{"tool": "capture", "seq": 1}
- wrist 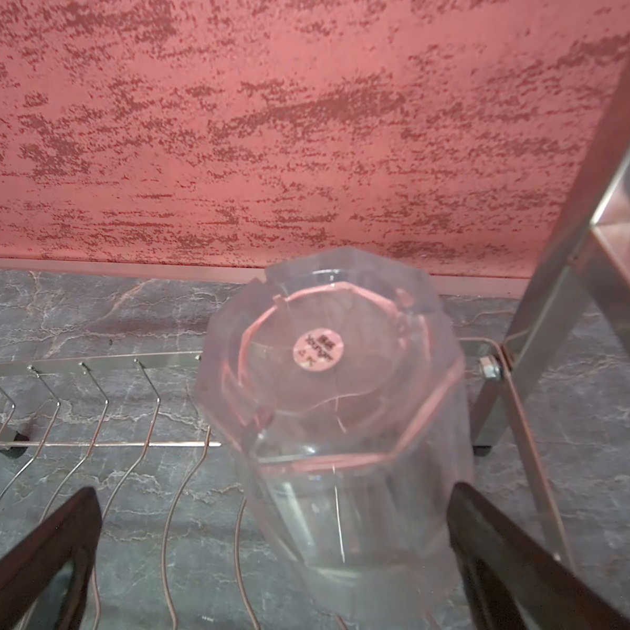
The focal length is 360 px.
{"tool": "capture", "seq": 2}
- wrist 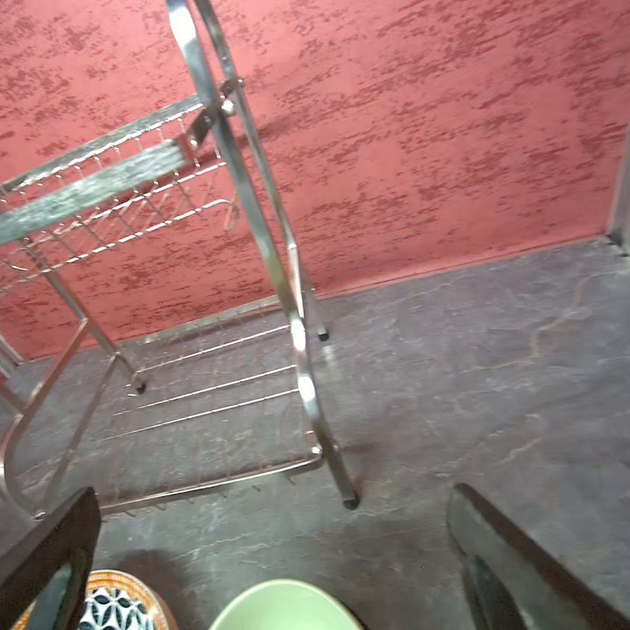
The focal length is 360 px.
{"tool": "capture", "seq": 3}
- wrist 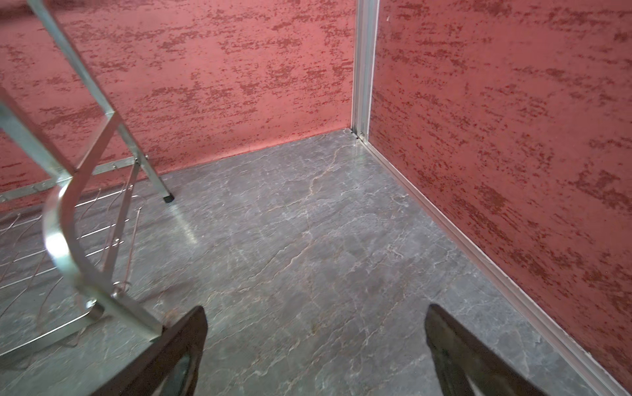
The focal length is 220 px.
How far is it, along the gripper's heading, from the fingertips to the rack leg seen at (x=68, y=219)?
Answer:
78 mm
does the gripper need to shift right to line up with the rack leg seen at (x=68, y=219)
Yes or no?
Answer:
no
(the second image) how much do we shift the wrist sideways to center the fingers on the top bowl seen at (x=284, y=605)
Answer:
right 12 mm
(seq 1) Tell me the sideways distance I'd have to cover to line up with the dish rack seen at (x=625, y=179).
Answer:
right 88 mm
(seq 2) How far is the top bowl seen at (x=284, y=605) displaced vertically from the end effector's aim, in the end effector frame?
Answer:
down 163 mm
